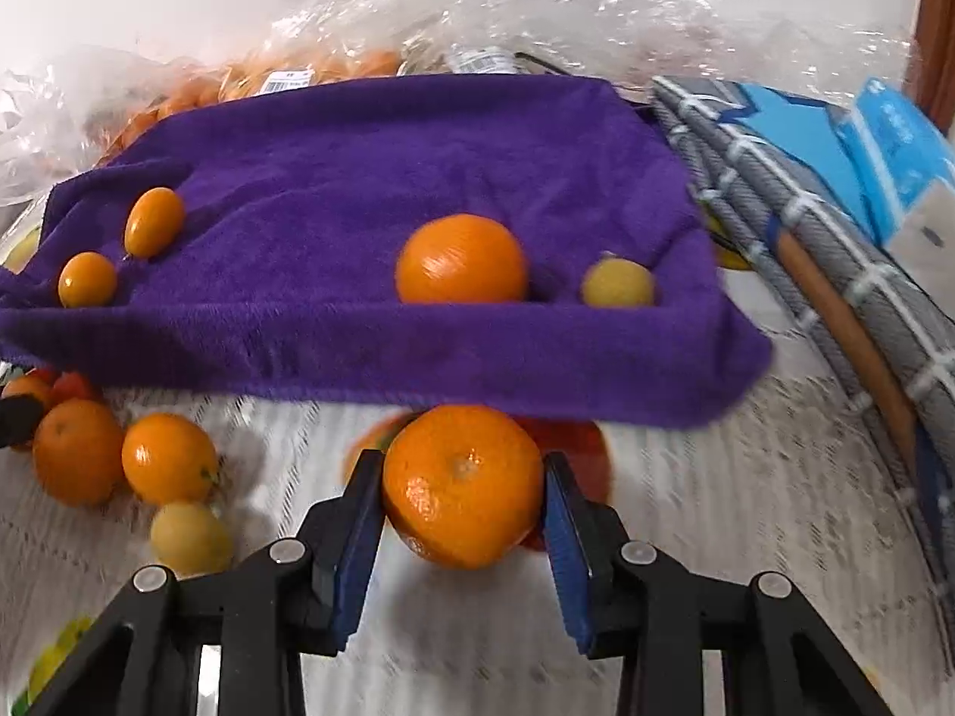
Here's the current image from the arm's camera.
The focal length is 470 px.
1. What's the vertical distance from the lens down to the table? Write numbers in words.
Thirteen centimetres.
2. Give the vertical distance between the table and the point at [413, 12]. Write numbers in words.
Five centimetres.
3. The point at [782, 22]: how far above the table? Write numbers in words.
Eight centimetres.
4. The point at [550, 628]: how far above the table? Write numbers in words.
Zero centimetres.
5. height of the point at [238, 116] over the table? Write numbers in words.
Two centimetres.
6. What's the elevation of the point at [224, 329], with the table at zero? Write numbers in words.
Three centimetres.
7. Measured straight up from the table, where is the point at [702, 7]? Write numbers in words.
Seven centimetres.
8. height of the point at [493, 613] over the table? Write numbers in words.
Zero centimetres.
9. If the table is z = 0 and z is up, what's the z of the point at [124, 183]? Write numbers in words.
Two centimetres.
